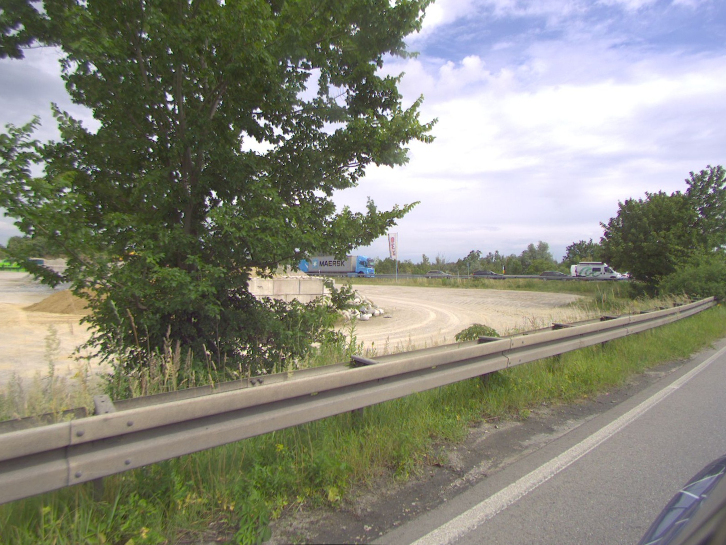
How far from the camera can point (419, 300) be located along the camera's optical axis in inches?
1559

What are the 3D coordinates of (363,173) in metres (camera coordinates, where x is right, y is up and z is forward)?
(0.00, 1.10, 5.21)

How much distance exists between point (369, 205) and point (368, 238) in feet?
3.15

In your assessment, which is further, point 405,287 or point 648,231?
point 405,287

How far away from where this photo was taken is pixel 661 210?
114ft

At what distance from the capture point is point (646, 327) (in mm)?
9736

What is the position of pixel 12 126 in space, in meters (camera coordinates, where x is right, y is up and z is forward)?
(-2.90, 1.16, 3.52)

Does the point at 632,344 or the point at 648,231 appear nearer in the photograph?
the point at 632,344

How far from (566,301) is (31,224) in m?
42.8

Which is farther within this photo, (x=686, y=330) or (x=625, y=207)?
(x=625, y=207)

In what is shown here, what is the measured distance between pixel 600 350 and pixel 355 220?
15.5 ft

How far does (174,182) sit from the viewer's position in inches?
211

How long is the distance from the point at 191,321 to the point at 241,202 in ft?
6.31

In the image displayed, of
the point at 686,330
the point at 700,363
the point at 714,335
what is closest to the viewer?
the point at 700,363

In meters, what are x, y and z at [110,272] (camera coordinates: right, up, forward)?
(-2.36, 0.00, 4.07)

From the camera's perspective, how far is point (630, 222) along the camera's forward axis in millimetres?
35984

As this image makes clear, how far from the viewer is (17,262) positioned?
4.06 meters

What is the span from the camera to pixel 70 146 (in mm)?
5229

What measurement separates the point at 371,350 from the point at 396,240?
5382 cm

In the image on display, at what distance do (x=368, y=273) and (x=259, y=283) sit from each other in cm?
5628

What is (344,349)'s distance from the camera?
16791 mm

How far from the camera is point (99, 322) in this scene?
4164 millimetres

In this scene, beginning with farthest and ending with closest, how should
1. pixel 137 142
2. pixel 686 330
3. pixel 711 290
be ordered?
pixel 711 290, pixel 686 330, pixel 137 142
